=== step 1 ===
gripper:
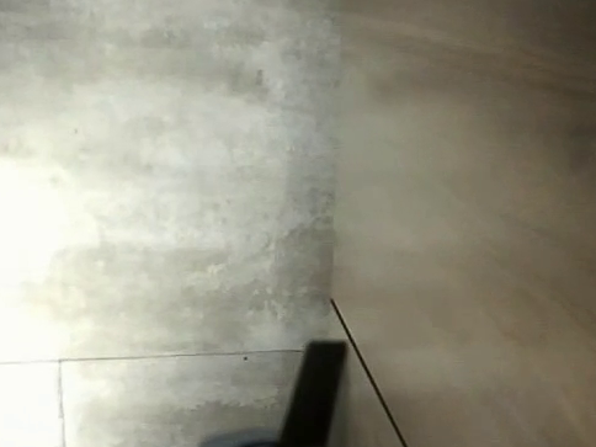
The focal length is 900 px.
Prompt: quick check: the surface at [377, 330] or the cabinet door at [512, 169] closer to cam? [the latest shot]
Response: the cabinet door at [512, 169]

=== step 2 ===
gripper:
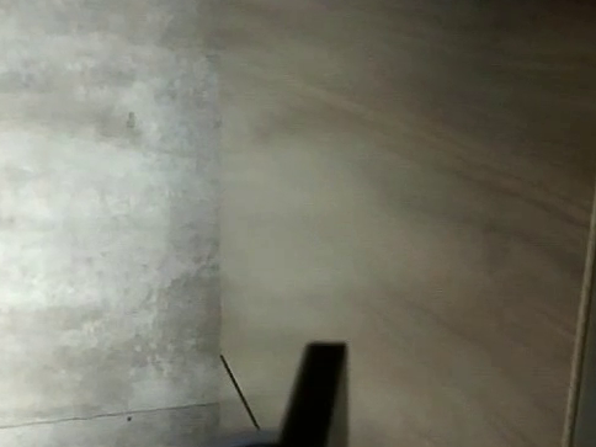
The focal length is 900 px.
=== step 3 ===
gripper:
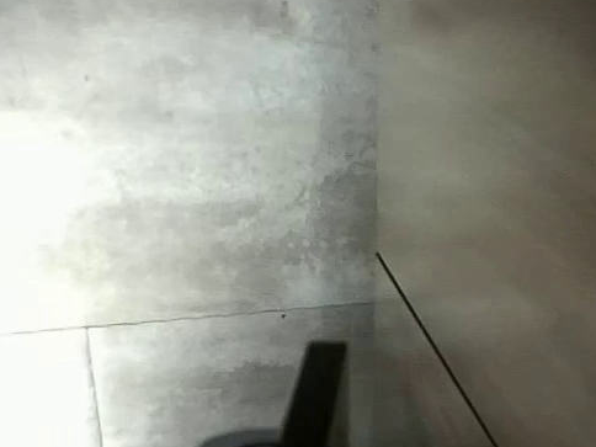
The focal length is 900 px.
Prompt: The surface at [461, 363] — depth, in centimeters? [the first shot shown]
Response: 49.0 cm

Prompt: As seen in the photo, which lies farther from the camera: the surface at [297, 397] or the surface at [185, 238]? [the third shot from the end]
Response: the surface at [185, 238]

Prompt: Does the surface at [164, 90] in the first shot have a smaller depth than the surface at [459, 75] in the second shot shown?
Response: no

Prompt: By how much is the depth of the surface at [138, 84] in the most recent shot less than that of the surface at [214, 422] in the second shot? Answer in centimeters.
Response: 13.4 cm

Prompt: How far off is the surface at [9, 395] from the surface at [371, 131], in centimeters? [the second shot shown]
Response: 60.1 cm

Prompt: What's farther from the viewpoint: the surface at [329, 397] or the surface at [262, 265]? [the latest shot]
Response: the surface at [262, 265]

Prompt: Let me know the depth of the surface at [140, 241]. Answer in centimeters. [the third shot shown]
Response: 88.5 cm

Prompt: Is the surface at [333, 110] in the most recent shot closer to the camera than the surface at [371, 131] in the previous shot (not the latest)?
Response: no

